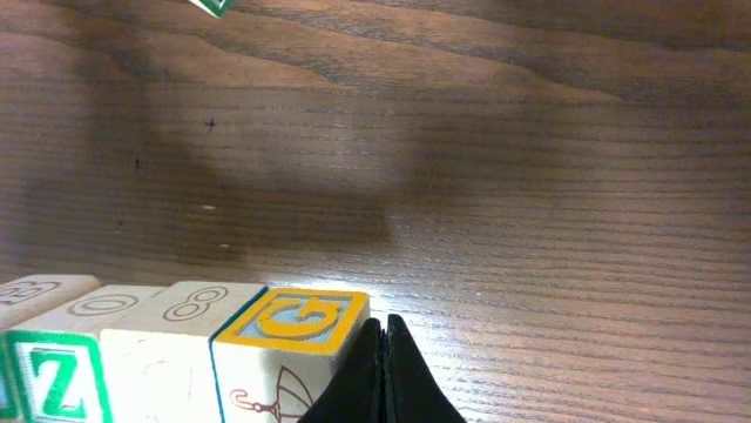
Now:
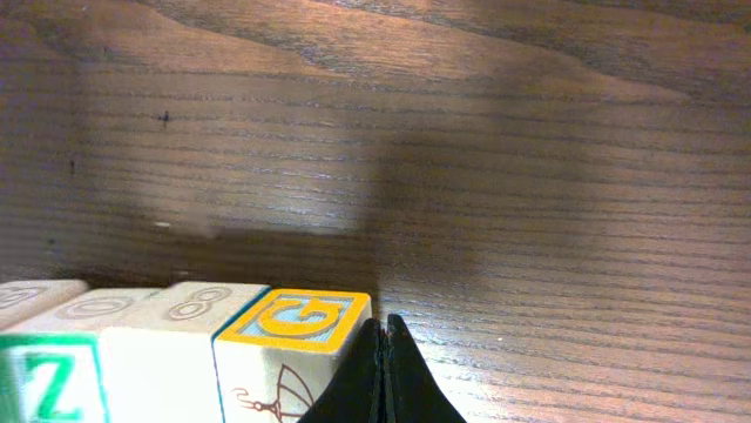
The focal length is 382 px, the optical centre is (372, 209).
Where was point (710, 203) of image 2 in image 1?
[641, 182]
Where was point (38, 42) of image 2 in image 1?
[114, 68]
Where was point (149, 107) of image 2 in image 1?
[199, 115]
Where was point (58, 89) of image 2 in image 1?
[128, 103]
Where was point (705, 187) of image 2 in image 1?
[637, 169]
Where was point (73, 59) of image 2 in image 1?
[140, 80]
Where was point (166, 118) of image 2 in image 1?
[211, 123]
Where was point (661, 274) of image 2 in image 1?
[605, 239]
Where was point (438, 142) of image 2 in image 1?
[425, 138]
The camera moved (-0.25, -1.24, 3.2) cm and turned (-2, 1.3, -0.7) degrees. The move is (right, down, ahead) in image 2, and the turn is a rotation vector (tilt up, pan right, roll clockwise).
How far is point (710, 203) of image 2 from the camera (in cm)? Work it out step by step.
Match in image 1: (641, 182)
Lens distortion: small
With the camera's turn undone = (641, 182) rotated by (2, -1.3, 0.7) degrees = (629, 172)
Parallax in x = 629 − 710 = -81 px
Pixels from centre = 629 − 372 = 257 px
Depth = (focal length × move right − pixels from centre × move ahead) / parallax = (382 × (-0.25) − 257 × 3.2) / (-81) = (-95.5 − 822.4) / (-81) = -917.9 / (-81) = 11.3 cm
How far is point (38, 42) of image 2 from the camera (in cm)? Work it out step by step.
Match in image 1: (114, 68)
Lens distortion: small
With the camera's turn undone = (114, 68) rotated by (2, -1.3, 0.7) degrees = (99, 47)
Parallax in x = 99 − 38 = 61 px
Pixels from centre = 99 − 372 = -273 px
Depth = (focal length × move right − pixels from centre × move ahead) / parallax = (382 × (-0.25) − (-273) × 3.2) / 61 = (-95.5 − (-873.6)) / 61 = 778.1 / 61 = 12.8 cm
